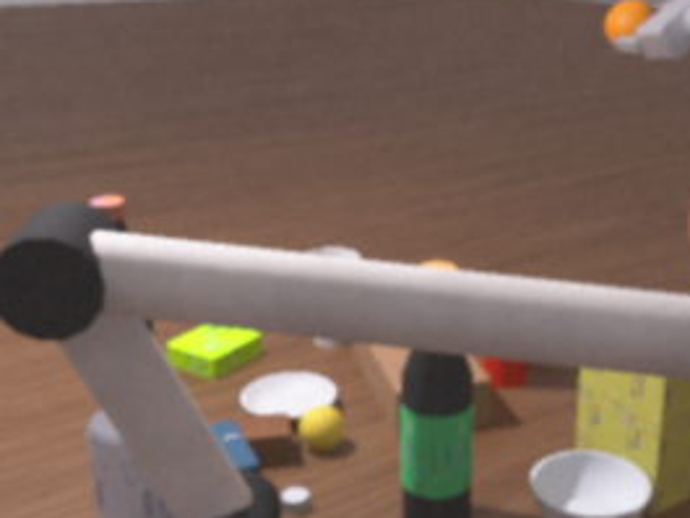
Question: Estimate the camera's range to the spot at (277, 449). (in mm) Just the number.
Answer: 930

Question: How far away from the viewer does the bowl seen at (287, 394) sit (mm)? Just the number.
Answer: 1060

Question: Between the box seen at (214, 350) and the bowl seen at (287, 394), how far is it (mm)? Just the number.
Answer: 111

